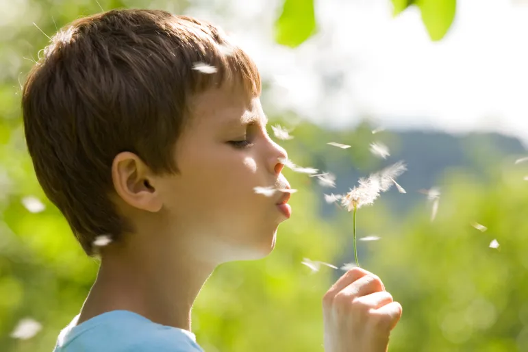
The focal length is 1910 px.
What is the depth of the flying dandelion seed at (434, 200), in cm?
137.0
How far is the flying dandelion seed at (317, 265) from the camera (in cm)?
139.1
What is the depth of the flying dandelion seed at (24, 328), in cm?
149.0
